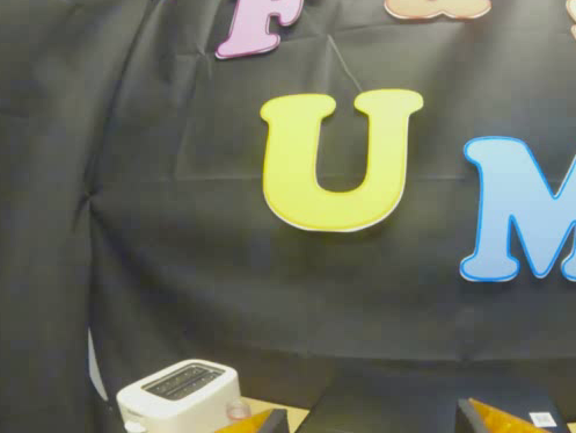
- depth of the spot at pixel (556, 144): 0.590 m.
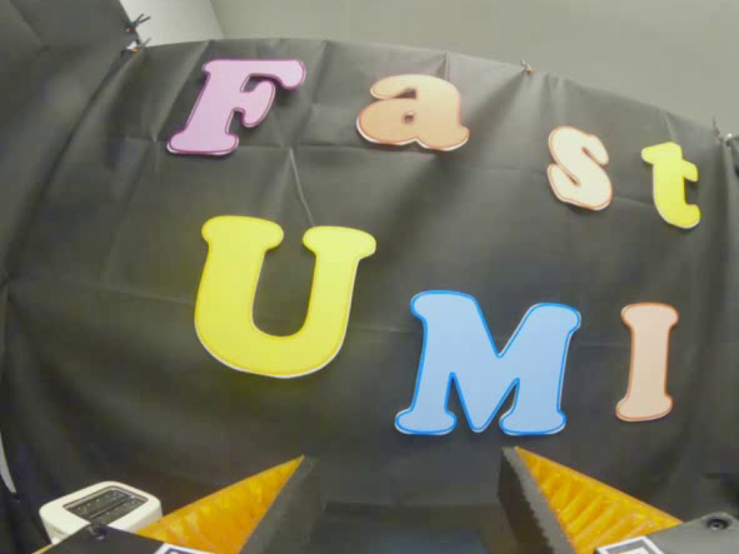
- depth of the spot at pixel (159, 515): 0.501 m.
